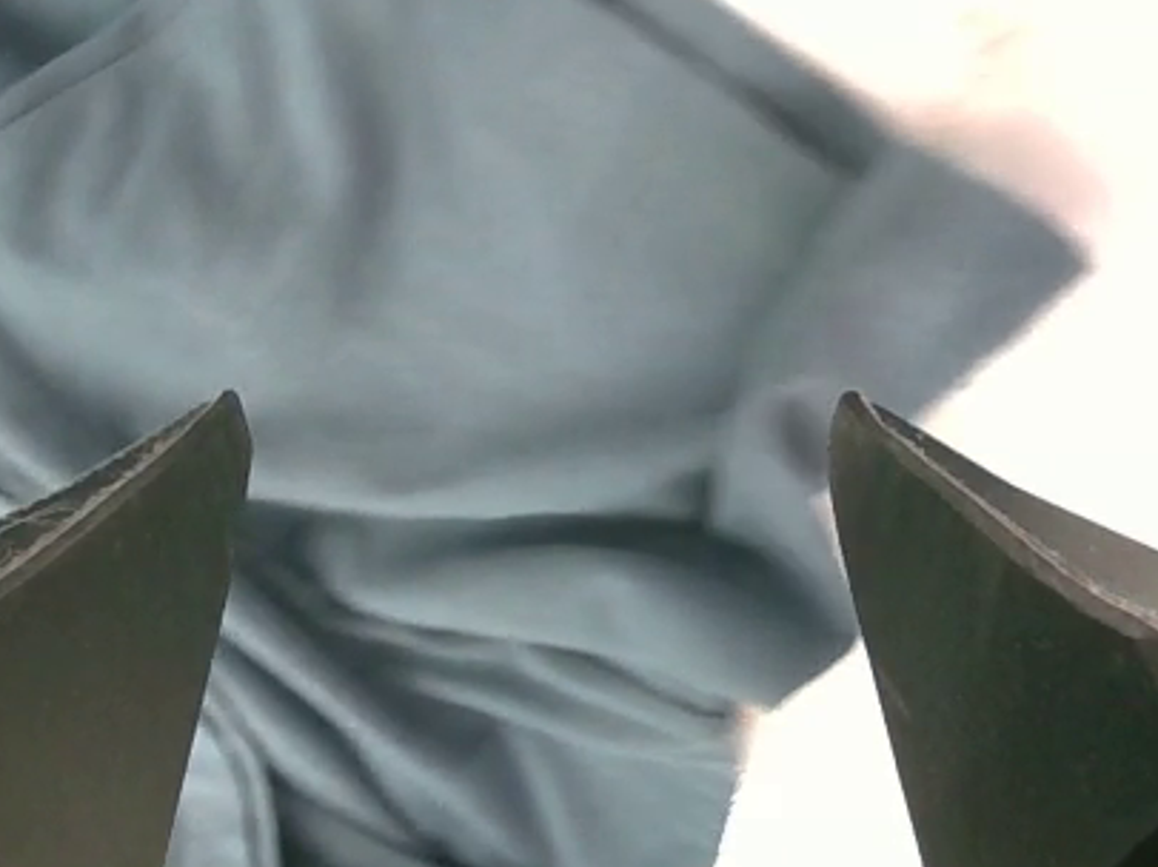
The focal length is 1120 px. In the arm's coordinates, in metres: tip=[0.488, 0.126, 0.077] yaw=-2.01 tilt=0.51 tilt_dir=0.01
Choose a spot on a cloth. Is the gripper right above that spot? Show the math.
Cloth: at (537, 258)
Where the gripper would land: (618, 248)
Gap right in the image ≈ -0.016 m
Gap up in the image ≈ -0.004 m
Image right, in the arm's axes = (cos(yaw), sin(yaw)) = (cos(-2.01), sin(-2.01)) = (-0.425, -0.905)
Image up, in the arm's axes = (-sin(yaw), cos(yaw)) = (0.905, -0.425)
Move = gap right * image right + gap up * image up = -0.016 * (-0.425, -0.905) + (-0.004) * (0.905, -0.425) = (0.003, 0.016) m
Target = tip + move = (0.488, 0.126) + (0.003, 0.016) = (0.491, 0.142) m
Distance to move = sqrt(0.003^2 + 0.016^2) = 0.016 m
Lined up (within 0.02 m)? 0.016 < 0.02, so yes
